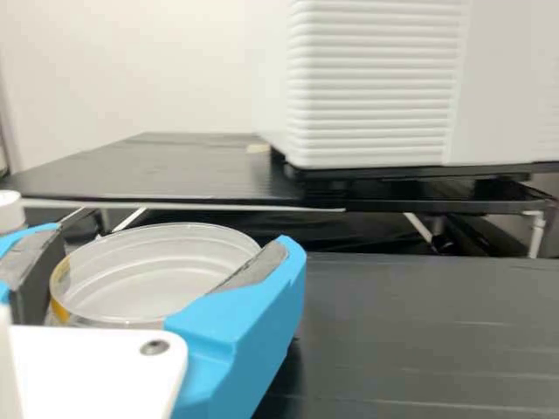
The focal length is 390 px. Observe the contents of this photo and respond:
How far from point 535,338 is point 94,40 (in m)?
1.06

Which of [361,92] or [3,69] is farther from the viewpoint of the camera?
[3,69]

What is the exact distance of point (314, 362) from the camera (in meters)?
0.15

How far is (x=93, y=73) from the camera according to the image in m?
0.98

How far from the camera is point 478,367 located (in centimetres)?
15.0

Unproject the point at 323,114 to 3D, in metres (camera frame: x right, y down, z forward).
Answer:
(0.034, -0.072, 0.302)

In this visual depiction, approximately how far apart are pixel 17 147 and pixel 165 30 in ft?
1.66

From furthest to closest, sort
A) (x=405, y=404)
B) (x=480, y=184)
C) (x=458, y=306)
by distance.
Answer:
(x=480, y=184)
(x=458, y=306)
(x=405, y=404)

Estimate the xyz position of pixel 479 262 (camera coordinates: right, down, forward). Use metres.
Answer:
(0.121, 0.032, 0.239)

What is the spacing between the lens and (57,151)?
1.04 m

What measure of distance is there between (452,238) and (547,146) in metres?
0.31

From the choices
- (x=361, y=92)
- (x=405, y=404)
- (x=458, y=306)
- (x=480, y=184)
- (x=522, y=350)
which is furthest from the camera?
(x=480, y=184)

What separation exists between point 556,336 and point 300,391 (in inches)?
4.56

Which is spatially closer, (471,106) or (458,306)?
(458,306)

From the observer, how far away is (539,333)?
17.0cm

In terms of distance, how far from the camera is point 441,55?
0.29 m

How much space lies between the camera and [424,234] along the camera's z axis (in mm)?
746

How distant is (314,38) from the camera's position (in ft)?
0.92

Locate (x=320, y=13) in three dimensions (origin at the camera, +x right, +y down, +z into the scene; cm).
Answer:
(2.9, -13.6, 27.5)

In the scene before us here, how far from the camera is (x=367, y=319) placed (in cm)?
18.1

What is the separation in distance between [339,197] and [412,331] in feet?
0.75

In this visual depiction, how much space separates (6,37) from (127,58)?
29.9cm

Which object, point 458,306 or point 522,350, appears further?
point 458,306
